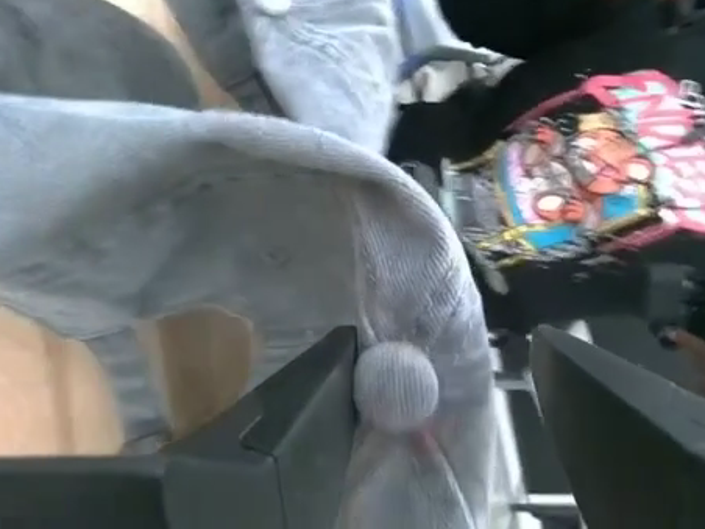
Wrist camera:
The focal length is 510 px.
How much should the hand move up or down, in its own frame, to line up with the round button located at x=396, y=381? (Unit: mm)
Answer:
Down by 2 mm.
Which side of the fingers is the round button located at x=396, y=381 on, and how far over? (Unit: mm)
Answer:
Left by 9 mm.
